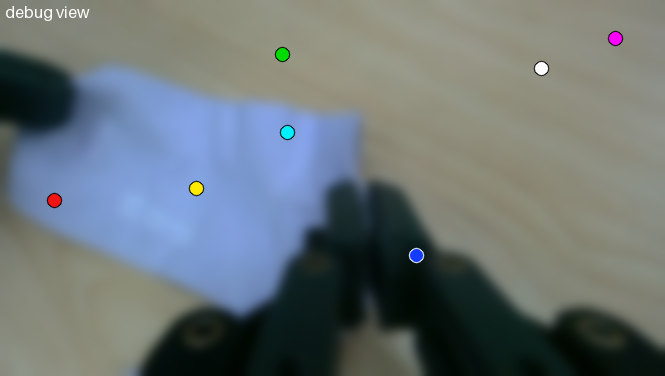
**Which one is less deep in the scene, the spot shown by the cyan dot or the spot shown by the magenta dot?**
Pretty sure it's the spot shown by the cyan dot.

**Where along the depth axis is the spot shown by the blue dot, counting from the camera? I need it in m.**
The spot shown by the blue dot sits about 0.075 m away.

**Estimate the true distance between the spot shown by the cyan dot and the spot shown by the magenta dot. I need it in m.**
~0.170 m

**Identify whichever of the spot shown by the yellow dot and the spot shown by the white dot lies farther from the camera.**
The more distant is the spot shown by the white dot.

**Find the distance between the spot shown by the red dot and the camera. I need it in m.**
The spot shown by the red dot sits about 0.151 m away.

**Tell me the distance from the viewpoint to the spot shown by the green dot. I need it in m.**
0.191 m or so.

